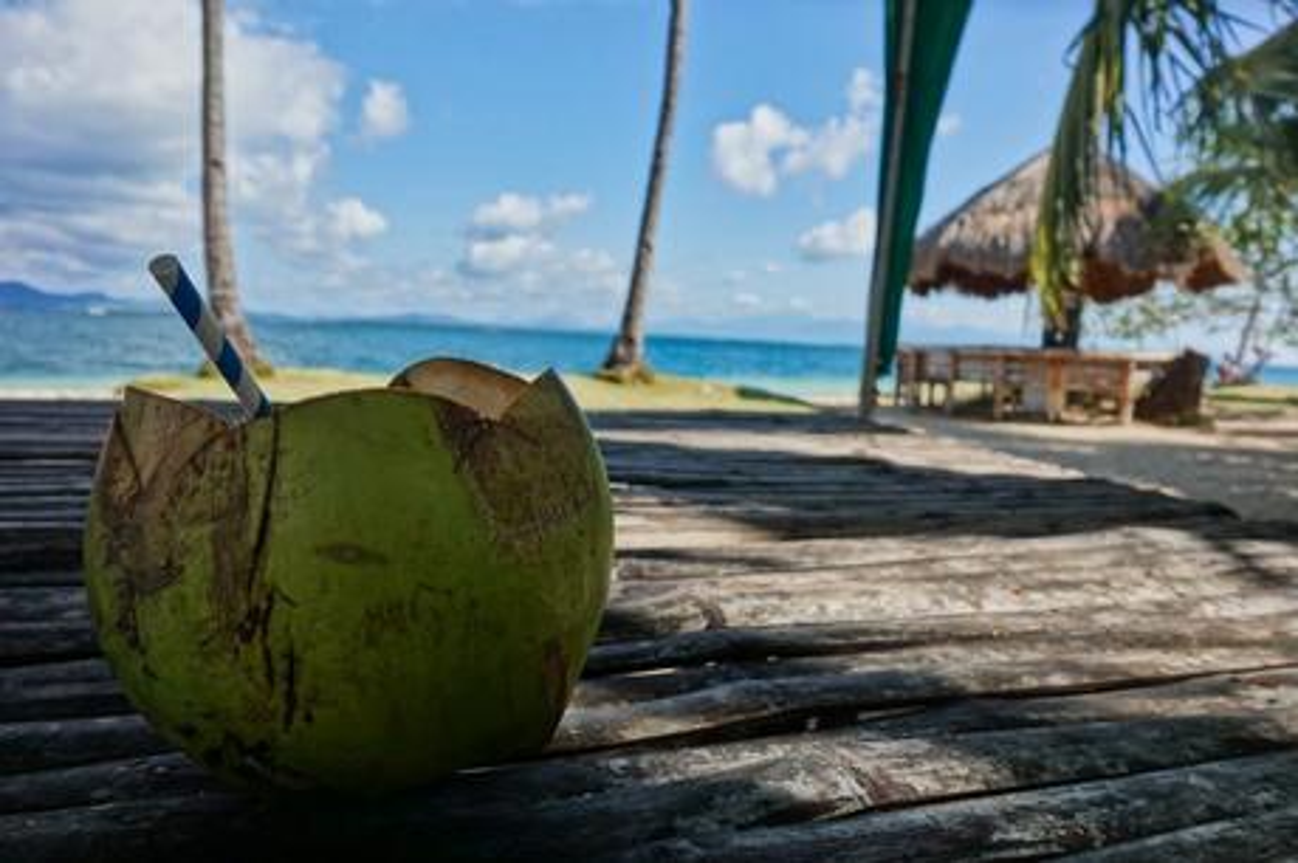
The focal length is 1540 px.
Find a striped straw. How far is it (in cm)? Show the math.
Position in the image: (210, 334)
Opposite edges: (159, 255), (263, 415)
Span in the image = √((263 - 159)² + (415 - 255)²) = 191 px
True span ≈ 6.5 cm
Distance = focal length · true span / span in the image = 1540 · 6.5 / 191 = 52.4 cm
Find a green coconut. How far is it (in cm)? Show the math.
Position in the image: (351, 576)
Opposite edges: (91, 604), (610, 548)
Span in the image = √((610 - 91)² + (604 - 548)²) = 522 px
True span ≈ 17.0 cm
Distance = focal length · true span / span in the image = 1540 · 17.0 / 522 = 50.2 cm
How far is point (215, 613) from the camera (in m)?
0.49
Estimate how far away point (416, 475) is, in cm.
49.6
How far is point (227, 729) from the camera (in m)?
0.50
